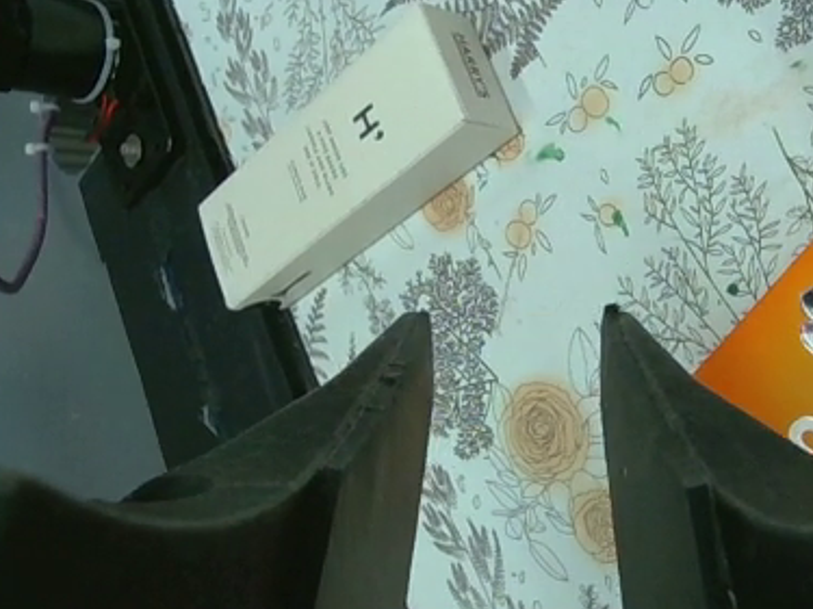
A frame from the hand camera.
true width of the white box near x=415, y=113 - 6.4 centimetres
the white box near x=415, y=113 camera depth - 33.0 centimetres
